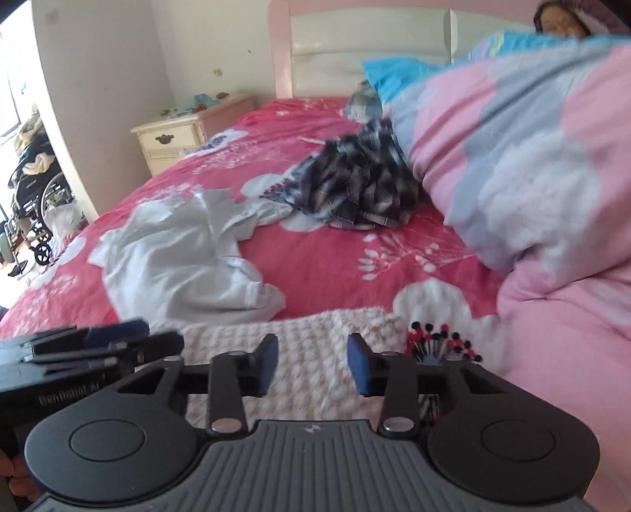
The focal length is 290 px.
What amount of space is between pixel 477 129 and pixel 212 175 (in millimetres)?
582

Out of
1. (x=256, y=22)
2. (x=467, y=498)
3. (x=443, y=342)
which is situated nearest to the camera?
(x=467, y=498)

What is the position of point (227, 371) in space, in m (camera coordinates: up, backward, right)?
(-0.029, -0.077, -0.025)

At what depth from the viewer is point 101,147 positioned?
117.3 cm

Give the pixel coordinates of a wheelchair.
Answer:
(35, 196)

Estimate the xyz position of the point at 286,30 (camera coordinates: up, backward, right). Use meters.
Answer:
(0.961, -0.898, -0.116)

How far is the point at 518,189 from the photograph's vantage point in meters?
0.17

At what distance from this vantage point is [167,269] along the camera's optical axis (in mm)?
358

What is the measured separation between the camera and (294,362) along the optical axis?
21.0cm

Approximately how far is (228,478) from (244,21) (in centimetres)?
156.4

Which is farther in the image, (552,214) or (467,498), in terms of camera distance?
(552,214)

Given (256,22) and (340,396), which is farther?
(256,22)

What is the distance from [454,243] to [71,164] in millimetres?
1687

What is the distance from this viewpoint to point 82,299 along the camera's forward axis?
0.39m

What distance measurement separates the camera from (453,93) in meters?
0.27

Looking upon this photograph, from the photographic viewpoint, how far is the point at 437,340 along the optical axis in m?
0.28

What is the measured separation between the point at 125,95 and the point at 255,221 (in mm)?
1489

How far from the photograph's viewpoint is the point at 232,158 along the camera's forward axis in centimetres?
70.1
